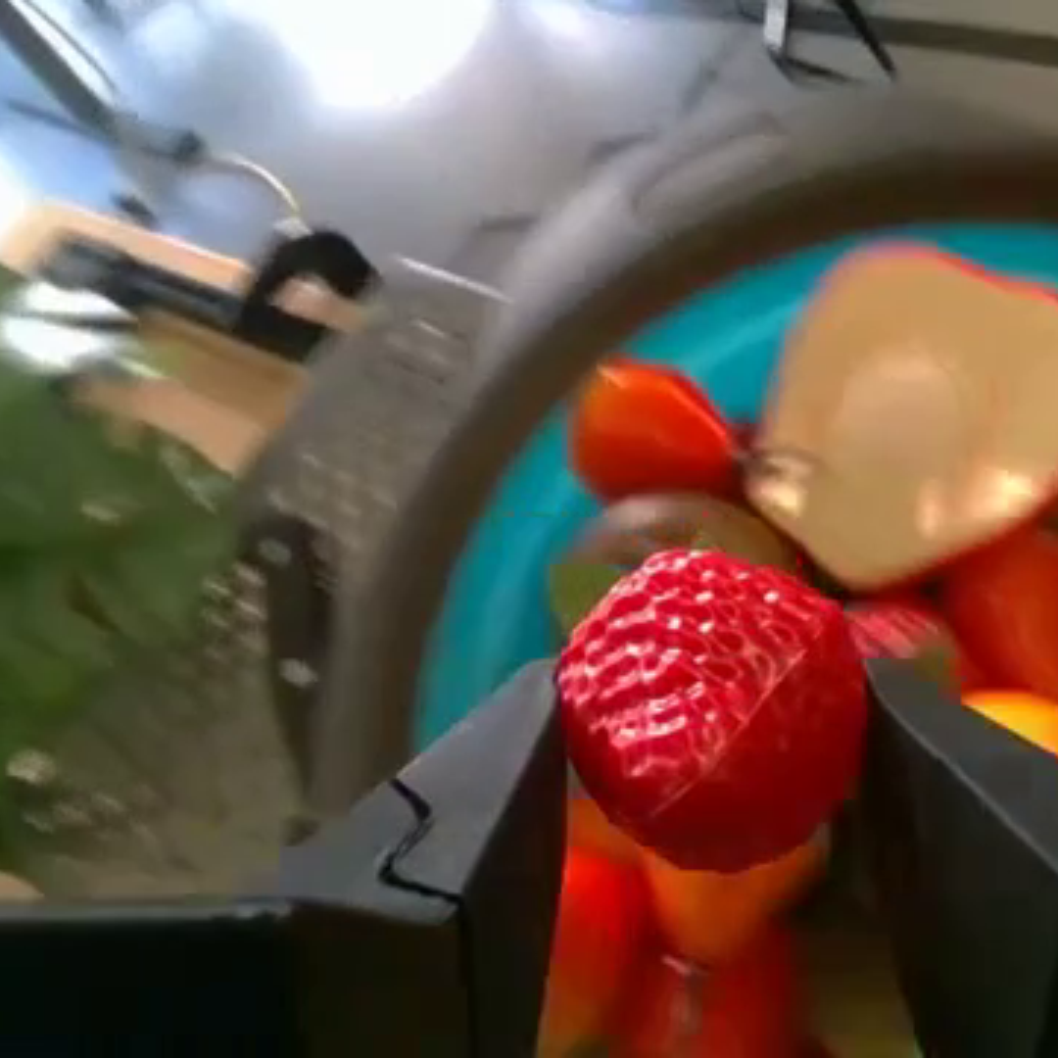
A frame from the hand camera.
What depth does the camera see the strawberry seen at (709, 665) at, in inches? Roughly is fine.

Approximately 3in

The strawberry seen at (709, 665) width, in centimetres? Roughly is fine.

Approximately 3cm

